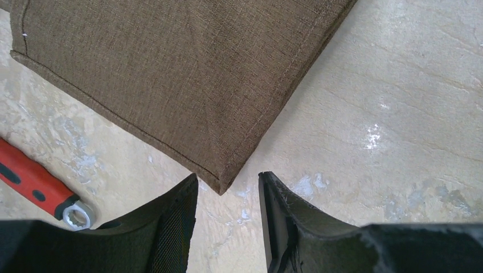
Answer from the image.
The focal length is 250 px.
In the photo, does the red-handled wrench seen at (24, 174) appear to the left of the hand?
Yes

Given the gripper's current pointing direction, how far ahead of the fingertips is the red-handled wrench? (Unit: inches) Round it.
2 in

